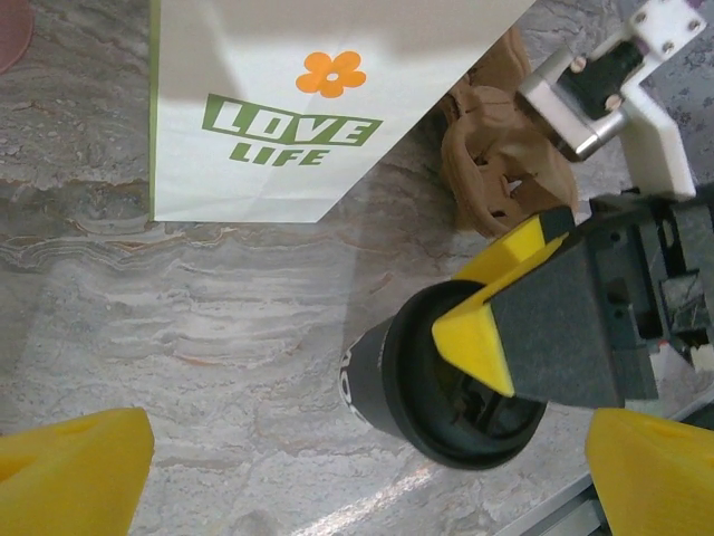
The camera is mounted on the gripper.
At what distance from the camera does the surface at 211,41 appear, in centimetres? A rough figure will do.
14 cm
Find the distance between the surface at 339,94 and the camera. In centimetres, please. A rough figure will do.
17 cm
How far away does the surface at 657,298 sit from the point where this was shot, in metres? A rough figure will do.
0.14 m
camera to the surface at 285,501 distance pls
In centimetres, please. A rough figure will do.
26 cm
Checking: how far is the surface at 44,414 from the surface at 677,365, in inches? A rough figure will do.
21 in
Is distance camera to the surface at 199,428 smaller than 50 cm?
yes
